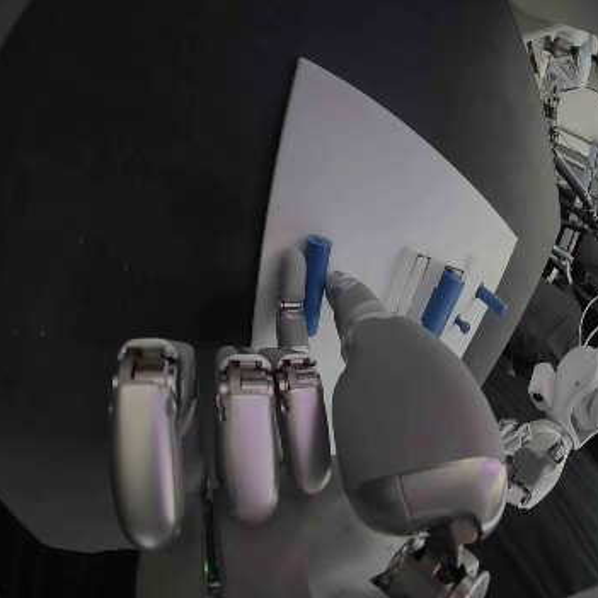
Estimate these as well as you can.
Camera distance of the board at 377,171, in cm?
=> around 13.2 centimeters
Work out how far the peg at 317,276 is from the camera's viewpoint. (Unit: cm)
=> around 13.1 centimeters
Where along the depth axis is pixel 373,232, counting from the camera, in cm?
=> around 15.0 centimeters
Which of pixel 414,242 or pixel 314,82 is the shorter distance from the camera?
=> pixel 314,82
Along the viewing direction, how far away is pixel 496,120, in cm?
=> around 15.1 centimeters
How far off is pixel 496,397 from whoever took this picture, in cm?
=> around 142.3 centimeters
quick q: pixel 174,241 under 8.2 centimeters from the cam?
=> no
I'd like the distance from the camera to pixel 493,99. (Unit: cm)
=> around 13.9 centimeters
